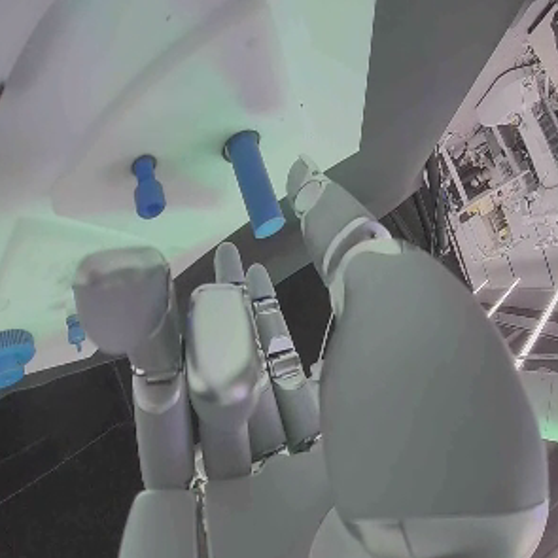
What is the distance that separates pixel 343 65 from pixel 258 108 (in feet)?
0.16

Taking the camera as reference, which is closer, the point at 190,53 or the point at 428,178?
the point at 190,53

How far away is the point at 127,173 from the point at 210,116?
0.04m

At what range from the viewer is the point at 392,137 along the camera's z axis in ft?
0.75

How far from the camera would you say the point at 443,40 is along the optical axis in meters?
0.12

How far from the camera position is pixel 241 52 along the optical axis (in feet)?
0.29

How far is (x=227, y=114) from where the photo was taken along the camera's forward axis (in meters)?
0.11

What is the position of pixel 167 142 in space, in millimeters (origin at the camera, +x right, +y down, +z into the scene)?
(-52, -49, 107)

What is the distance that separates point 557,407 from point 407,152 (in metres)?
0.39

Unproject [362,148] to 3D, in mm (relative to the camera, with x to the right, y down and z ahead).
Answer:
(75, -101, 224)

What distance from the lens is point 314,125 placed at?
0.516 ft

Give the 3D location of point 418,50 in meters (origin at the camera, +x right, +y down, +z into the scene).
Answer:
(0.083, -0.122, 0.125)

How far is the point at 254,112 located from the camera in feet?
0.40

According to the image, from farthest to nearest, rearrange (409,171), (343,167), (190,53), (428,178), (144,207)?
(428,178), (409,171), (343,167), (144,207), (190,53)

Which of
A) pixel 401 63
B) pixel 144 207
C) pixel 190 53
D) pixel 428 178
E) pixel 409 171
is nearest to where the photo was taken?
pixel 190 53

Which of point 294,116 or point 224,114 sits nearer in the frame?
point 224,114

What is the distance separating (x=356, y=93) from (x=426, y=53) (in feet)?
0.19

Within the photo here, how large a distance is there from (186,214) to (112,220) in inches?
2.00

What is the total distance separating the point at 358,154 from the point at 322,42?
0.470ft

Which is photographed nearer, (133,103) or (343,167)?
(133,103)

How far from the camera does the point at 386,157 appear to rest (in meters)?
0.28

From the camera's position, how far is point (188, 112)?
0.10 metres

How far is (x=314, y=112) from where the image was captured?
145mm
